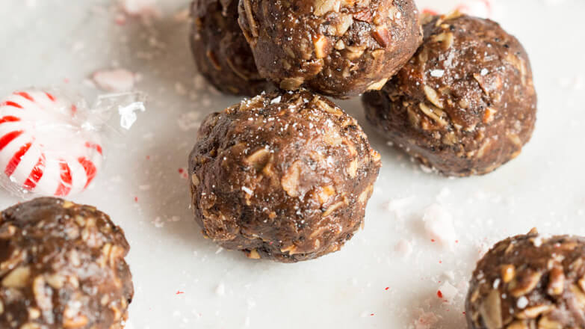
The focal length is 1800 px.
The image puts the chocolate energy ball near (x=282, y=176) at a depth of 0.306 meters.
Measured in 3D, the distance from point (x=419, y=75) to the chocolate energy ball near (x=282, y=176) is 0.034 meters.
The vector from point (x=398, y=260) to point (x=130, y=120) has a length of 0.059 meters.
